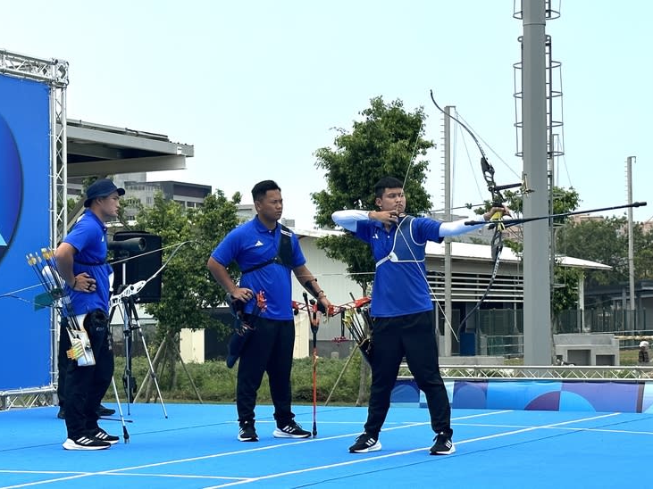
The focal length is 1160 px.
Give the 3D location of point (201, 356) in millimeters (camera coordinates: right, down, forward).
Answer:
(-3583, 3212, 33181)

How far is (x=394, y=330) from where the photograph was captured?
25.0 feet

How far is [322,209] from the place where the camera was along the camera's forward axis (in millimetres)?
19391

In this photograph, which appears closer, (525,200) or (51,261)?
(51,261)

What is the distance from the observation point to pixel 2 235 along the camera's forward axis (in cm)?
1143

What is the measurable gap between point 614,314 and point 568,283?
1310 cm

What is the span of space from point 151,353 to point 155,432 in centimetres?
1432

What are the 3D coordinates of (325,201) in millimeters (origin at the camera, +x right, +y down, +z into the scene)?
(-15, -722, 19297)

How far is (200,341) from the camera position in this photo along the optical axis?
33.1 meters

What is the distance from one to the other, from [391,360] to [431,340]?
0.30 metres

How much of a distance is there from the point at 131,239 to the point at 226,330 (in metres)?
10.8

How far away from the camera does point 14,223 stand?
457 inches

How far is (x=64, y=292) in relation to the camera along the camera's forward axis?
8.25 metres

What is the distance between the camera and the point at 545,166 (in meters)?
13.4

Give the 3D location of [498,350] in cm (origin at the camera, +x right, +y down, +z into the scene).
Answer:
(490, 301, 3295)

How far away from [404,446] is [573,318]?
36208 millimetres

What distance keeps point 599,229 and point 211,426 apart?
2784 inches

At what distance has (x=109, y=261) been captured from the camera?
455 inches

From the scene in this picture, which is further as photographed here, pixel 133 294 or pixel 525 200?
pixel 525 200

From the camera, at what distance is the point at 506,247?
1471 inches

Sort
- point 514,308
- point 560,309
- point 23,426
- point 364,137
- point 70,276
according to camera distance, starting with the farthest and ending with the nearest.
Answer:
point 514,308 → point 560,309 → point 364,137 → point 23,426 → point 70,276

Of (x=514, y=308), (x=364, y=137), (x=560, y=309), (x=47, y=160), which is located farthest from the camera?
(x=514, y=308)

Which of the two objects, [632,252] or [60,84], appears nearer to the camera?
[60,84]
